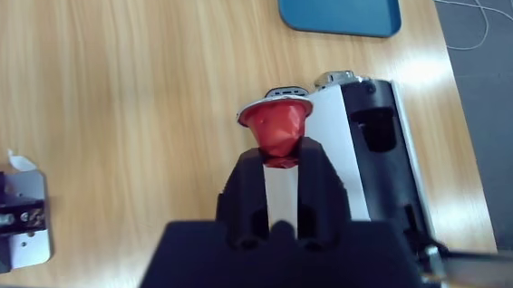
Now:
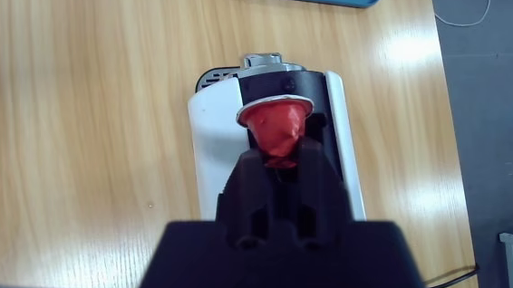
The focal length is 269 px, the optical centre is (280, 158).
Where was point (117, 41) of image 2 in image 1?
[199, 68]
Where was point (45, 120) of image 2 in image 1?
[146, 129]
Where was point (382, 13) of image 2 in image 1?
[402, 40]
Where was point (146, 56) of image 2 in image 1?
[221, 80]
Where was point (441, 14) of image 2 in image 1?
[447, 40]
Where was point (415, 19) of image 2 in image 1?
[429, 44]
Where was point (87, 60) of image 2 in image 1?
[177, 83]
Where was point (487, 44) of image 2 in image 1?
[488, 66]
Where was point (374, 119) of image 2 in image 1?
hidden
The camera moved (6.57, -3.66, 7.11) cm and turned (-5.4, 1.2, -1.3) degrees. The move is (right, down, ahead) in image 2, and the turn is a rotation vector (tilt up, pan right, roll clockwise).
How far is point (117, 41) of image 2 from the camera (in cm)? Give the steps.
Match in image 1: (199, 68)
Lens distortion: small
Without the rotation = (199, 68) rotated by (5.4, -1.2, 1.3) degrees = (192, 36)
Shift in x = 192 − 117 = 75 px
Pixels from centre = 192 − 280 = -88 px
Depth = (focal length × move right − pixels from centre × move ahead) / shift = (269 × 6.57 − (-88) × 7.11) / 75 = (1767.33 − (-625.68)) / 75 = 2393.01 / 75 = 31.9 cm
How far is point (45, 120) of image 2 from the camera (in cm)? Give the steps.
Match in image 1: (146, 129)
Lens distortion: small
Without the rotation = (146, 129) rotated by (5.4, -1.2, 1.3) degrees = (138, 99)
Shift in x = 138 − 45 = 93 px
Pixels from centre = 138 − 280 = -142 px
Depth = (focal length × move right − pixels from centre × move ahead) / shift = (269 × 6.57 − (-142) × 7.11) / 93 = (1767.33 − (-1009.62)) / 93 = 2776.95 / 93 = 29.9 cm
